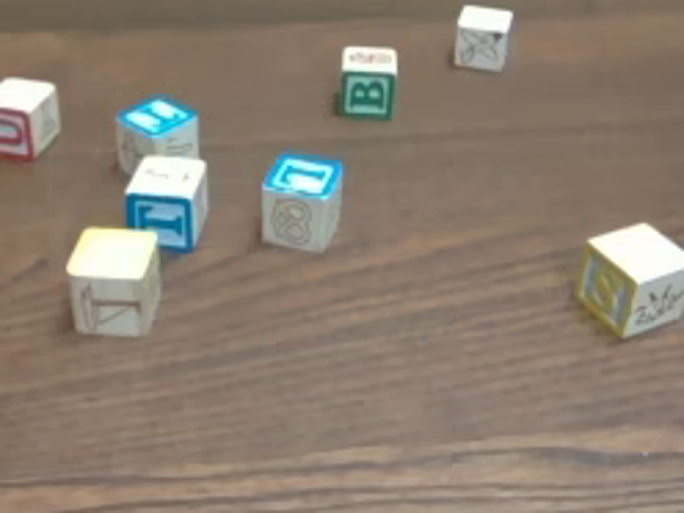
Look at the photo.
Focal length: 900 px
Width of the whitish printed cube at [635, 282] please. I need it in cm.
Roughly 4.5 centimetres.

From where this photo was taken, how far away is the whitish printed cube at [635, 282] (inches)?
Maybe 13.3 inches.

